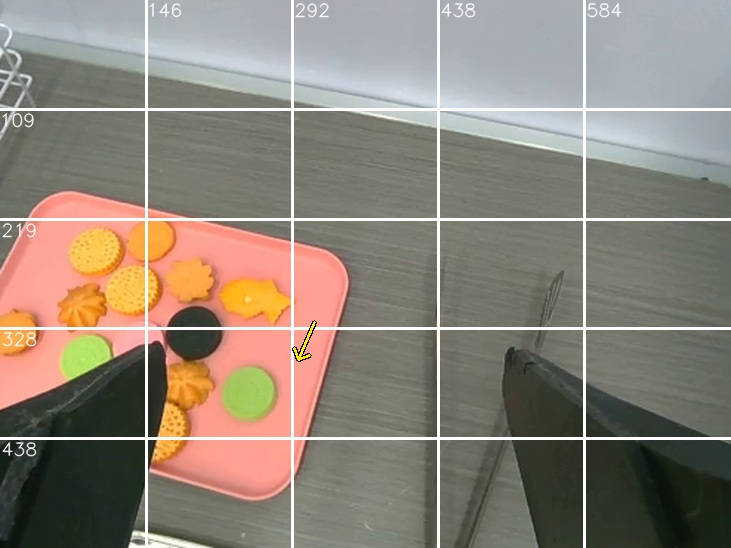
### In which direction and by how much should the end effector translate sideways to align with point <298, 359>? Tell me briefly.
Maybe 36 mm left.

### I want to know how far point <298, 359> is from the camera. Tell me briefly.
Roughly 493 mm.

